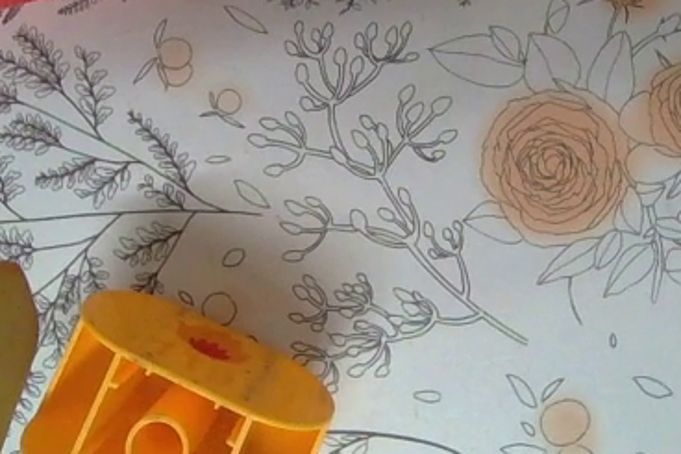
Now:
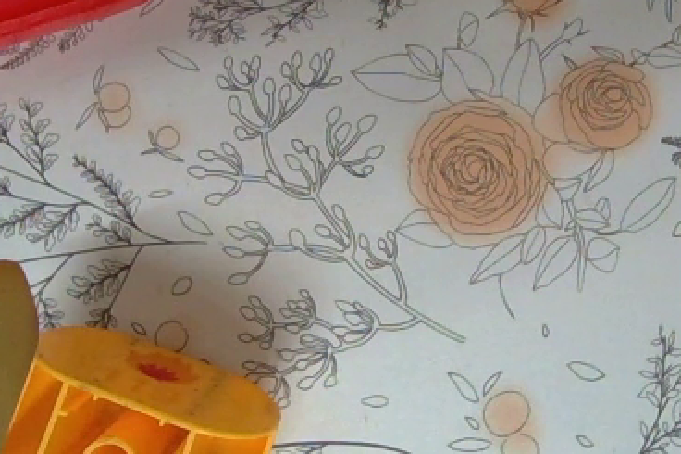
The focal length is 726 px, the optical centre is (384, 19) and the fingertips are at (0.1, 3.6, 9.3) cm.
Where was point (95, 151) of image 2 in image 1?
[152, 108]
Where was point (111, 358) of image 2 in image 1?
[162, 329]
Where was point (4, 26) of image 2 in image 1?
out of view
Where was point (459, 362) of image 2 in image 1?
[519, 364]
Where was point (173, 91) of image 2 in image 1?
[238, 53]
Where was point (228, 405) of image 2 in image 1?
[281, 390]
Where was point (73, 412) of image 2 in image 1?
[122, 384]
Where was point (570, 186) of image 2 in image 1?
[653, 191]
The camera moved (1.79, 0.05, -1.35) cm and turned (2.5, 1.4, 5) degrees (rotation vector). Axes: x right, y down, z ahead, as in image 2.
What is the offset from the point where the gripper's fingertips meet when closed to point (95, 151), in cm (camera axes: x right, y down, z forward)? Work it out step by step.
In image 1: (152, 108)
Lens distortion: small
Without the rotation = (152, 108) rotated by (-2.5, -1.4, -5) degrees = (141, 162)
Shift in x = 141 - 95 = 46 px
Pixels from centre = 141 - 384 = -243 px
Depth = (focal length * move right - pixels from centre * move ahead) / shift = (726 * 1.79 - (-243) * (-1.35)) / 46 = (1299.54 - 328.05) / 46 = 971.49 / 46 = 21.1 cm
Right of the camera = (x - centre x) * depth / focal length = (95 - 384) * 21.1 / 726 = -8.4 cm
Down from the camera = (y - centre y) * depth / focal length = (151 - 19) * 21.1 / 726 = 3.8 cm
Offset = (right, down, depth) - fingertips = (-8.4, 3.8, 21.1) - (0.1, 3.6, 9.3) = (-8.5, 0.2, 11.8) cm
If I closed now, would that point be between the fingertips? no
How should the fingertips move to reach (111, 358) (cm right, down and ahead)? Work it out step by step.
In image 1: (162, 329)
Lens distortion: small
Without the rotation = (162, 329) rotated by (-2.5, -1.4, -5) degrees = (168, 389)
Shift in x = 168 - 111 = 57 px
Pixels from centre = 168 - 384 = -216 px
Depth = (focal length * move right - pixels from centre * move ahead) / shift = (726 * 1.79 - (-216) * (-1.35)) / 57 = (1299.54 - 291.6) / 57 = 1007.94 / 57 = 17.7 cm
Right of the camera = (x - centre x) * depth / focal length = (111 - 384) * 17.7 / 726 = -6.7 cm
Down from the camera = (y - centre y) * depth / focal length = (358 - 19) * 17.7 / 726 = 8.3 cm
Offset = (right, down, depth) - fingertips = (-6.7, 8.3, 17.7) - (0.1, 3.6, 9.3) = (-6.8, 4.7, 8.4) cm
If I closed now, would that point be between the fingertips? no
